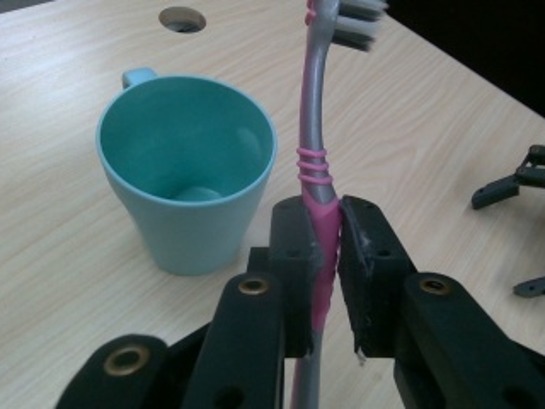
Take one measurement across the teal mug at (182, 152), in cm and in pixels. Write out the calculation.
Physical span ≈ 9.8 cm
Edges: (145, 241), (214, 80)
Span in the image = √((214 − 145)² + (241 − 80)²) = 175 px
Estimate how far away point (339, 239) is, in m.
0.107
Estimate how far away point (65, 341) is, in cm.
21.0
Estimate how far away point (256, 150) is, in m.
0.219
